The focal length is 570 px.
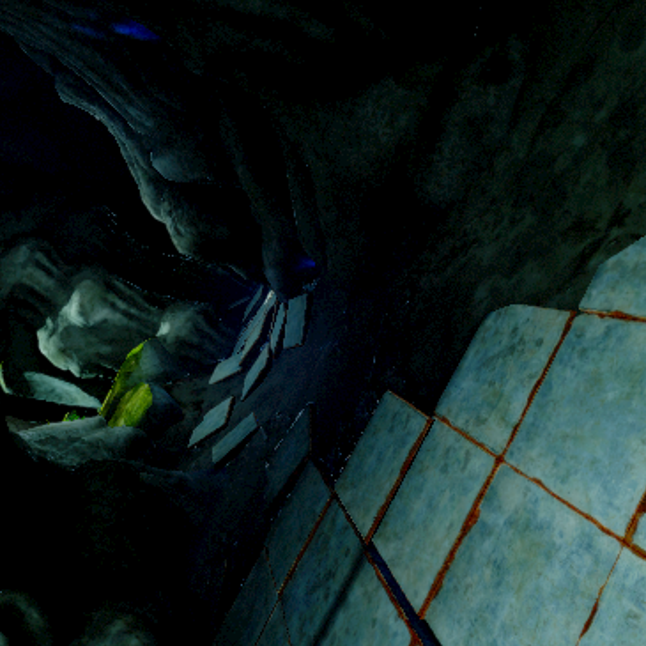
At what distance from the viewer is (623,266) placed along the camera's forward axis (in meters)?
2.43

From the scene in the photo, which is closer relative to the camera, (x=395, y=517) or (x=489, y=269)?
(x=395, y=517)

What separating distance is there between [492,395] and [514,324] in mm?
425

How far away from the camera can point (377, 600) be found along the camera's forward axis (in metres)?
2.97

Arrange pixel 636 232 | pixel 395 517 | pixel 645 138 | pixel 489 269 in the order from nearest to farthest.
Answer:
pixel 636 232
pixel 645 138
pixel 395 517
pixel 489 269

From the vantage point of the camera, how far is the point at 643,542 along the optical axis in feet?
5.87

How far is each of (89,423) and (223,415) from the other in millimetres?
2003

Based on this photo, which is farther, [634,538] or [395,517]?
[395,517]

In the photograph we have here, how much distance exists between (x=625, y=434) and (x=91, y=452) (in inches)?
324

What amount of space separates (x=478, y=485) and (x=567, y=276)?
44.7 inches

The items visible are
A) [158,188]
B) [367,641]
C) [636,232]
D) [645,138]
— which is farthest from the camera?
[158,188]

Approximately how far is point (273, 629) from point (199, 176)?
5.90 metres

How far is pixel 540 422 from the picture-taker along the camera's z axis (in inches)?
98.1

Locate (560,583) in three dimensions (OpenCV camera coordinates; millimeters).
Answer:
(864, 938, 2024)

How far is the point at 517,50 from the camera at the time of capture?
3.93 metres

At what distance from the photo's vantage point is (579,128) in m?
3.17

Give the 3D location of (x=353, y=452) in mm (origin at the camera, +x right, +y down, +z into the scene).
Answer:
(230, 897, 4049)

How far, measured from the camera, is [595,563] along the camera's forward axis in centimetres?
192

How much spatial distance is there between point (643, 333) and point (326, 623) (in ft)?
7.78

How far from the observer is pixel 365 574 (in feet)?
10.5

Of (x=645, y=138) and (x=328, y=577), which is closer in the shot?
(x=645, y=138)

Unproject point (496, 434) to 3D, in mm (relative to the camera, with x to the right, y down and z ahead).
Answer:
(851, 538, 2711)

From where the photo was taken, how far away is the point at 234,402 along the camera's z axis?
389 inches
